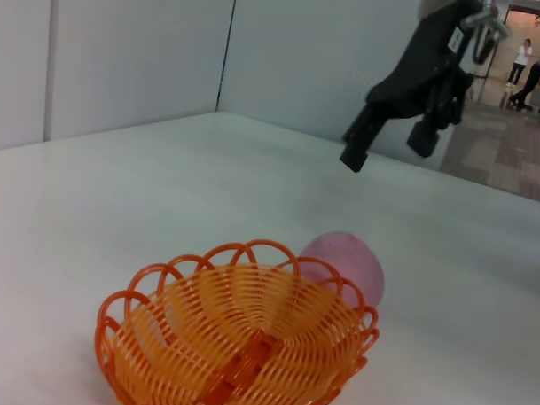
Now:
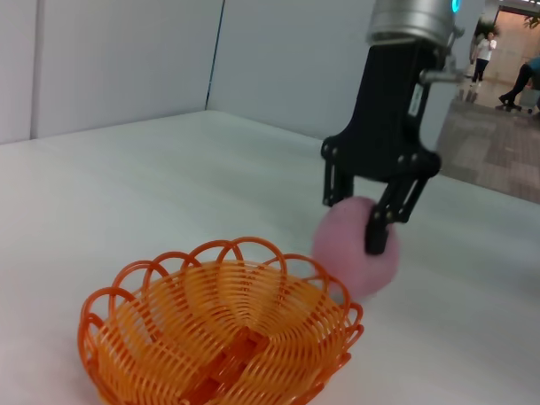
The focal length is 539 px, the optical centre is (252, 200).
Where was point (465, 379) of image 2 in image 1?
[480, 385]
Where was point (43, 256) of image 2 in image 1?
[58, 259]
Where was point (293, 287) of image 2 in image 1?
[307, 290]
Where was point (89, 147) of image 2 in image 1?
[101, 149]
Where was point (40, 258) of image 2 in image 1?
[55, 260]
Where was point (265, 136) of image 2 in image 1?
[276, 138]
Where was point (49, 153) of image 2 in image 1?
[62, 155]
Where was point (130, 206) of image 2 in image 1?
[143, 208]
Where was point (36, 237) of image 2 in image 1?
[51, 240]
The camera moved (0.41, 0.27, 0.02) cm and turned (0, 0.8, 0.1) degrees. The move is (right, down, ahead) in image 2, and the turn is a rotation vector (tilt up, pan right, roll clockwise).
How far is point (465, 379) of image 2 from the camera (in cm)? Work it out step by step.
Same point in image 1: (480, 385)
Lens distortion: small
Corrected for the turn = (480, 385) rotated by (0, -0.8, -0.1) degrees = (471, 384)
Shift in x = 471 − 465 = 6 px, too small to triangulate
Estimated depth ≈ 34.2 cm
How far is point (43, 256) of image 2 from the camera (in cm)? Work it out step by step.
Same point in image 1: (58, 259)
Lens distortion: small
Corrected for the turn = (58, 259) rotated by (0, -0.8, -0.1) degrees = (50, 260)
Shift in x = 50 − 43 = 7 px, too small to triangulate
Estimated depth ≈ 38.6 cm
